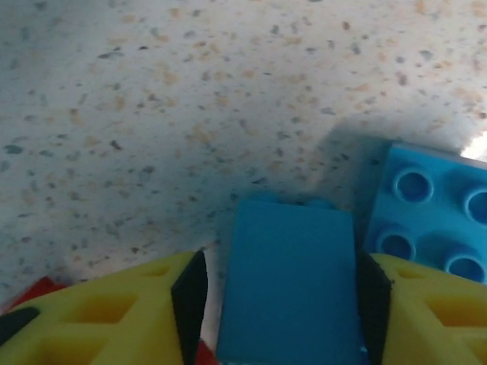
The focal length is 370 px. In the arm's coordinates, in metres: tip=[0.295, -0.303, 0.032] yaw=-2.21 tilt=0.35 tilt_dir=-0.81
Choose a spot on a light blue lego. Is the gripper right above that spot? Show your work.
Light blue lego: pixel (446, 211)
Going straight down, the gripper lands at: (282, 271)
Offset right in the image ≈ 0.043 m
Offset up in the image ≈ 0.014 m
Image right, in the arm's axes = (cos(yaw), sin(yaw)) = (cos(-2.21), sin(-2.21)) = (-0.597, -0.803)
Image up, in the arm's axes = (-sin(yaw), cos(yaw)) = (0.803, -0.597)
Move = offset right × image right + offset up × image up = 0.043 × (-0.597, -0.803) + 0.014 × (0.803, -0.597) = (-0.014, -0.043) m
Goal = tip + move = (0.295, -0.303) + (-0.014, -0.043) = (0.281, -0.346) m
Distance to move = √((-0.014)² + (-0.043)²) = 0.045 m
Lined up (within 0.02 m)? 0.045 ≥ 0.02, so no
